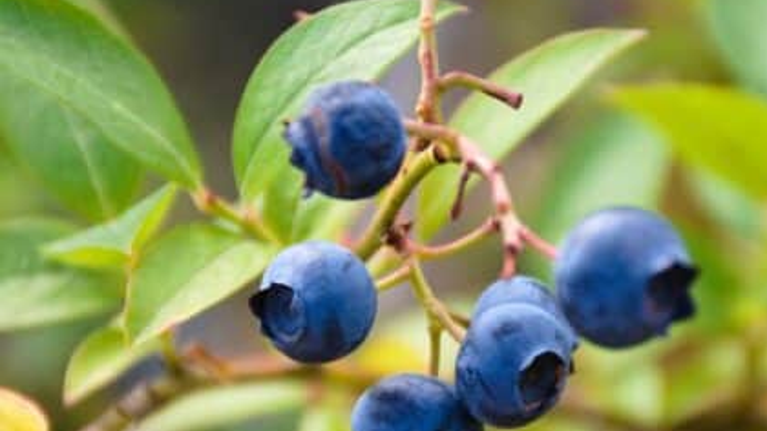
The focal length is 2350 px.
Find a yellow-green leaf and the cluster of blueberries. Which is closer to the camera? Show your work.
Yellow-green leaf: at (720, 132), depth ≈ 31.8 cm
Cluster of blueberries: at (503, 327), depth ≈ 22.9 cm
Comparison: 22.9 < 31.8
Closer to the camera: cluster of blueberries
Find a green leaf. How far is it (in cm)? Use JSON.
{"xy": [313, 68], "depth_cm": 24.3}
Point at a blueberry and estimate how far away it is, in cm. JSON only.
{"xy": [623, 276], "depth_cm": 23.7}
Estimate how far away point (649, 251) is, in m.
0.24
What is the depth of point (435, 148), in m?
0.23
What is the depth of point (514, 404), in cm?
22.9
